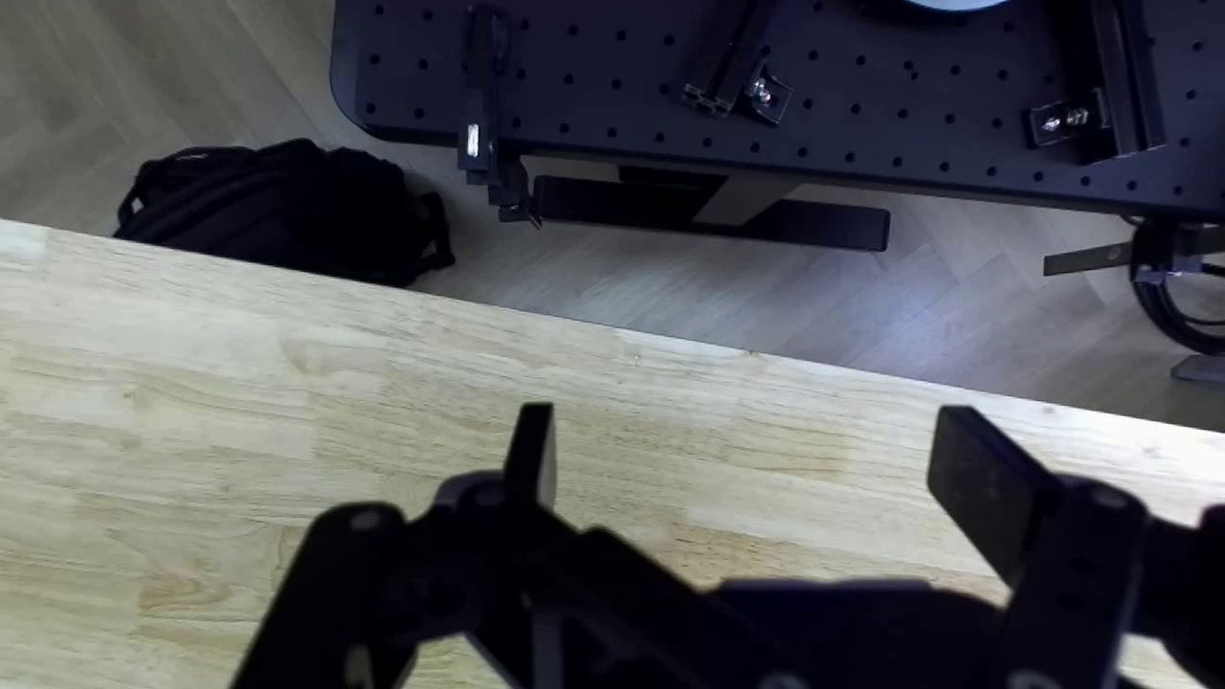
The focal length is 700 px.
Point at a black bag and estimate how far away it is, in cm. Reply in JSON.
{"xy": [300, 207], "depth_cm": 84.6}
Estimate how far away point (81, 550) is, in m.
0.530
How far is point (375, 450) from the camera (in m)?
0.529
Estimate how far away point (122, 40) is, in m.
1.278
